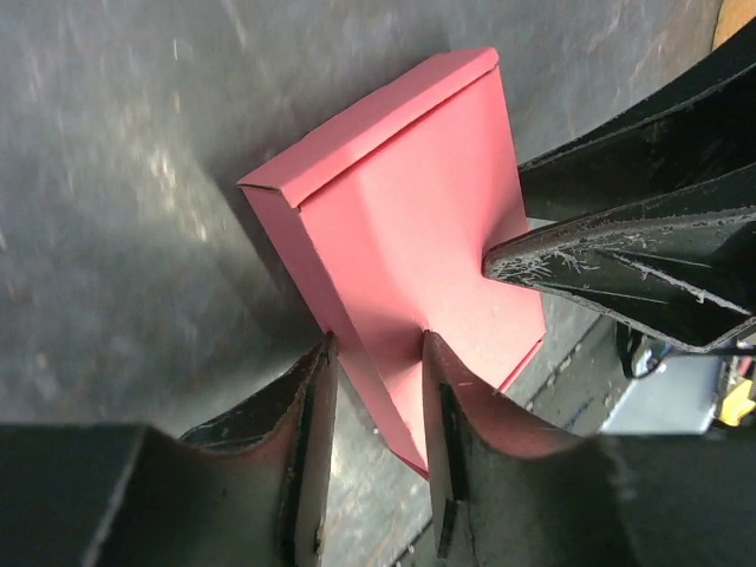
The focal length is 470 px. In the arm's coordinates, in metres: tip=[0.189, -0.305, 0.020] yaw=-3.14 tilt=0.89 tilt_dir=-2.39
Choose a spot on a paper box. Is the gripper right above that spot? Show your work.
Paper box: at (382, 209)
Where the gripper would land: (378, 345)
Gap right in the image ≈ -0.008 m
Gap up in the image ≈ 0.046 m
Image right, in the arm's axes = (cos(yaw), sin(yaw)) = (cos(-3.14), sin(-3.14)) = (-1.000, -0.002)
Image up, in the arm's axes = (-sin(yaw), cos(yaw)) = (0.002, -1.000)
Move = gap right × image right + gap up × image up = -0.008 × (-1.000, -0.002) + 0.046 × (0.002, -1.000) = (0.008, -0.046) m
New position = tip + move = (0.189, -0.305) + (0.008, -0.046) = (0.197, -0.351) m
Distance to move = √(0.008² + (-0.046)²) = 0.047 m
Lined up (within 0.02 m)? 0.047 ≥ 0.02, so no
